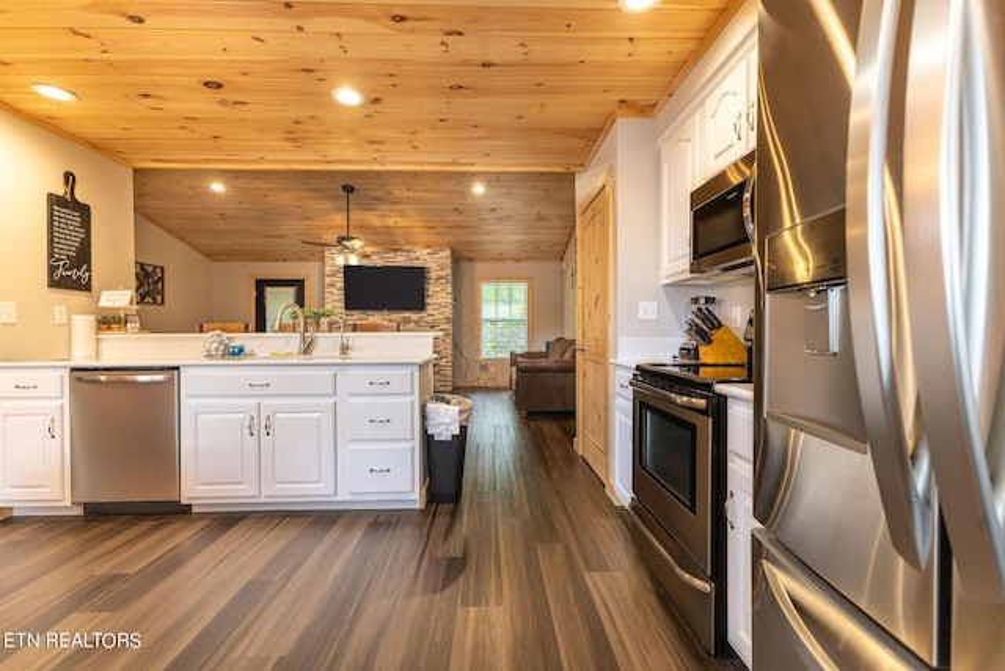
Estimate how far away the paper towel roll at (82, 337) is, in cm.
296.5
